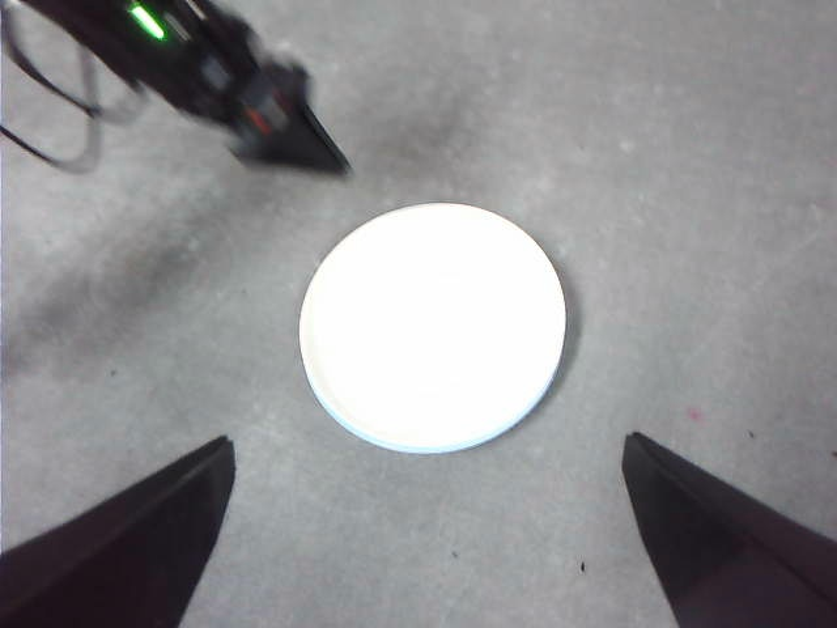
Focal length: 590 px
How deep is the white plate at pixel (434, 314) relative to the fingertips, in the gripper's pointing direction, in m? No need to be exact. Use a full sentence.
Looking down the gripper's axis, the fingertips are behind the white plate by 0.34 m.
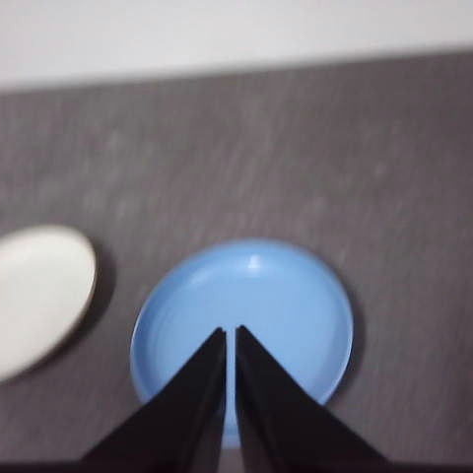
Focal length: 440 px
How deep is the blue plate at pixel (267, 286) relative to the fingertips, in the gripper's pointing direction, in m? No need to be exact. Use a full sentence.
Looking down the gripper's axis, the fingertips are behind the blue plate by 0.29 m.
